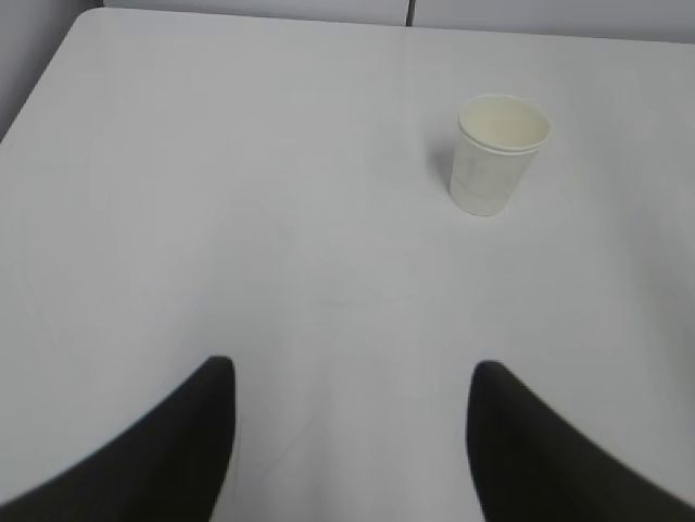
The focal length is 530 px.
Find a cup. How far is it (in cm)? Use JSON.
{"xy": [505, 129], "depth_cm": 45.5}
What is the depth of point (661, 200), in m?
0.493
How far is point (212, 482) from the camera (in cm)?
10.2
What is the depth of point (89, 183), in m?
0.465
